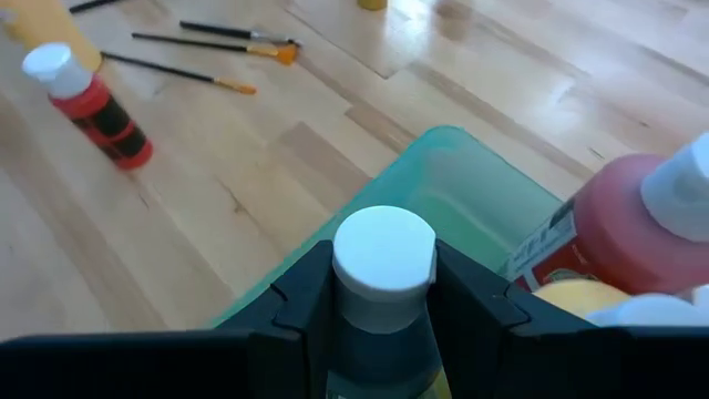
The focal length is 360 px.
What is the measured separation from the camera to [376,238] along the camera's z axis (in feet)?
0.297

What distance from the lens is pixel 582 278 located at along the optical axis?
0.137m

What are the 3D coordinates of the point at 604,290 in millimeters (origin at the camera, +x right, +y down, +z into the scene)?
(85, 32, 121)

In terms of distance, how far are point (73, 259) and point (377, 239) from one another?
0.891 ft

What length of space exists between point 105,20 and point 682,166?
0.498 m

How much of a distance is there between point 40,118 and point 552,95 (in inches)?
18.37

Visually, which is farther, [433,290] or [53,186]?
[53,186]

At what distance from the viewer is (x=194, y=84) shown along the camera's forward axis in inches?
13.40

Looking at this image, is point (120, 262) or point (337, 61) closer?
point (120, 262)

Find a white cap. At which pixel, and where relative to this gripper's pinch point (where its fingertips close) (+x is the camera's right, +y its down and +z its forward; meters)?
(382, 294), offset (-0.004, 0.003, -0.028)

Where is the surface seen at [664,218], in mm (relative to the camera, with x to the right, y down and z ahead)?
(98, 7, 112)

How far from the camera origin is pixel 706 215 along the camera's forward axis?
4.01 inches

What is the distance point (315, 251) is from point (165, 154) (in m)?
0.260

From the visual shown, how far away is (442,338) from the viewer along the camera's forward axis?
0.089m

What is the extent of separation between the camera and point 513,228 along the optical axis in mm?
265

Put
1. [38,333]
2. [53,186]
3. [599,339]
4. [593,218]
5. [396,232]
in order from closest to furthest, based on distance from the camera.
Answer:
[599,339] < [396,232] < [593,218] < [38,333] < [53,186]

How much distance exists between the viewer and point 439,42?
363 millimetres

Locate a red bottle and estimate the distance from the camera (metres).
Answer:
(620,227), 0.120 metres

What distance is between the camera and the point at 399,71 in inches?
13.58
